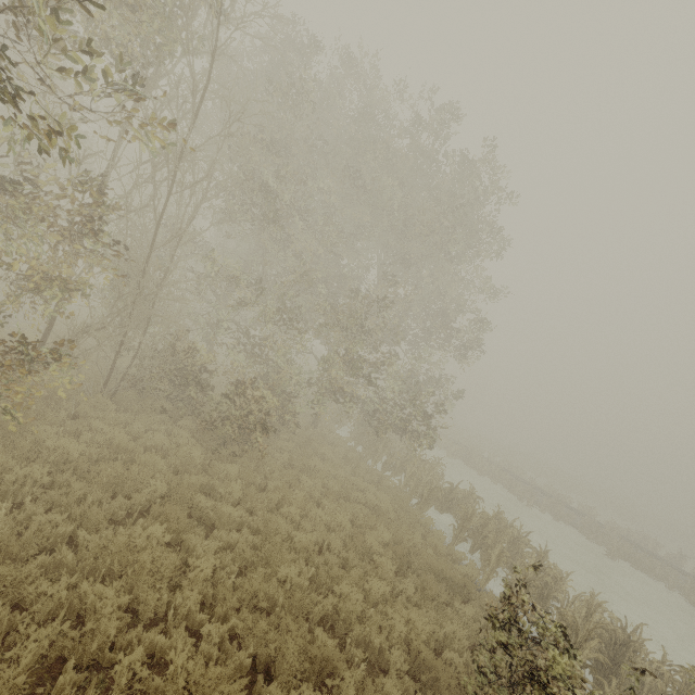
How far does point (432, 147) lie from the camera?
46.2 feet

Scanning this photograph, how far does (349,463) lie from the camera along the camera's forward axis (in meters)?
15.3

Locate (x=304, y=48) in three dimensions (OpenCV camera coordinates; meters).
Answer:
(-1.71, -11.93, 13.85)

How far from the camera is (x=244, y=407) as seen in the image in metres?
11.3

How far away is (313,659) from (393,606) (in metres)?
2.81

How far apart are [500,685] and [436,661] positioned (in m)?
1.43

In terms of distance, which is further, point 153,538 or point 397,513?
point 397,513

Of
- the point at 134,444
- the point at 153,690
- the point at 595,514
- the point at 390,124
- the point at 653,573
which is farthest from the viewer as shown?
the point at 595,514

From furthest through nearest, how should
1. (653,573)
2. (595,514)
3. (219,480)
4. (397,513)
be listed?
(595,514)
(653,573)
(397,513)
(219,480)

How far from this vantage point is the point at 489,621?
15.9 ft

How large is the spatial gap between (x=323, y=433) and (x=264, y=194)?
1138cm

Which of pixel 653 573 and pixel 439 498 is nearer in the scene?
pixel 439 498

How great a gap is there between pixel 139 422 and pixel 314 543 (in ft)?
19.5

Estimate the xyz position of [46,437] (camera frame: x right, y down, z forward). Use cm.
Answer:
(-657, 195, 758)

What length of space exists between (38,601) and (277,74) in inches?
671

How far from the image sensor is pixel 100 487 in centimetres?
670

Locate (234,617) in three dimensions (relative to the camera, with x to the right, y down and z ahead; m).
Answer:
(-1.83, 4.35, 5.61)

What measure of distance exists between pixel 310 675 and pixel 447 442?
30272mm

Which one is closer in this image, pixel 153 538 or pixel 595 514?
pixel 153 538

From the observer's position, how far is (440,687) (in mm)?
5941

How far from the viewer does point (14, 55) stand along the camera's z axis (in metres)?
15.6

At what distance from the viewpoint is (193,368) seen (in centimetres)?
1170

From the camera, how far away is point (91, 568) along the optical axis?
533 centimetres
